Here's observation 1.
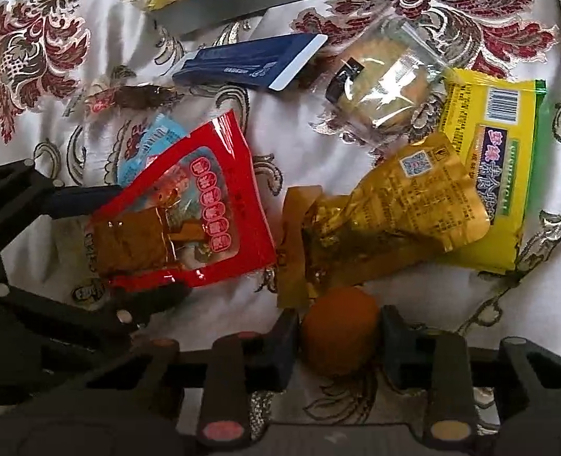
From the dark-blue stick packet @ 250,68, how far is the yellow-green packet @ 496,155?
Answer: approx. 14.0cm
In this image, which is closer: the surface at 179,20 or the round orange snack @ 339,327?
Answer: the round orange snack @ 339,327
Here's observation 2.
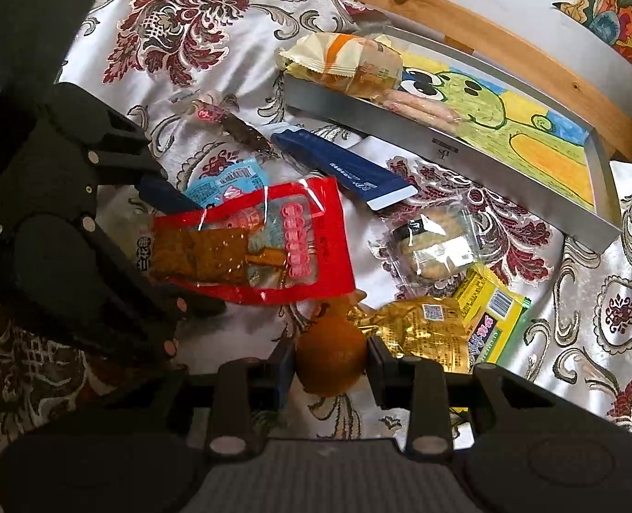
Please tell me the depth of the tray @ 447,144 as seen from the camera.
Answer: approx. 25.9cm
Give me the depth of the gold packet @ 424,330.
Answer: approx. 20.2cm
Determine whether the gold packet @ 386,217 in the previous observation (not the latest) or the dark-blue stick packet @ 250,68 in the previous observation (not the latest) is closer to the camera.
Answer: the gold packet
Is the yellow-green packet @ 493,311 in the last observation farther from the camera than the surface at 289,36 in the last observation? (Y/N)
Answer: N
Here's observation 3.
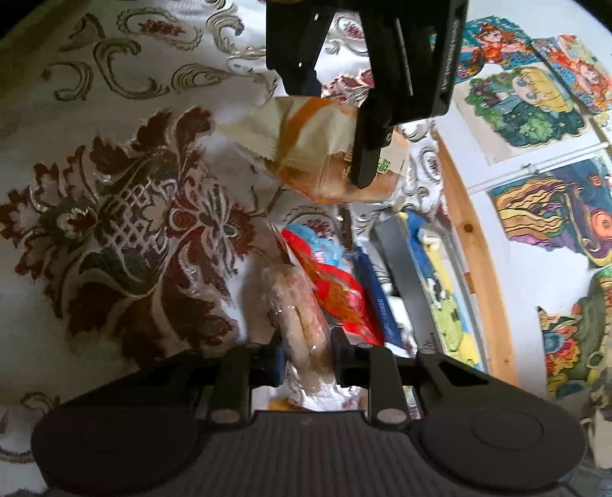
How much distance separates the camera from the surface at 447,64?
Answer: approx. 8.3cm
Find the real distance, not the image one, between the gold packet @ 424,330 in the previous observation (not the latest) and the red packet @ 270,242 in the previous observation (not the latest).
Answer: approx. 10.7cm
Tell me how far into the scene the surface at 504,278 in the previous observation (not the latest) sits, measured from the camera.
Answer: approx. 23.7cm
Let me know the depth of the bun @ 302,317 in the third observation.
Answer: approx. 12.1cm
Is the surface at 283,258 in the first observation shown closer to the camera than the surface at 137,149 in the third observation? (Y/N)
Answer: N
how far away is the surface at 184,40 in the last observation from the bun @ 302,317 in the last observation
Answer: approx. 23.9cm
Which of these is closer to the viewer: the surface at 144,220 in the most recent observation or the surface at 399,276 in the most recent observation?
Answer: the surface at 144,220 in the most recent observation
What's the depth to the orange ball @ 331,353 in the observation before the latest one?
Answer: approx. 12.9cm
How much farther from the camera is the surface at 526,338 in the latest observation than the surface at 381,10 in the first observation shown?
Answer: 27.6cm
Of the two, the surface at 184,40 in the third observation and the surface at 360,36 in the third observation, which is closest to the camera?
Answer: the surface at 184,40 in the third observation
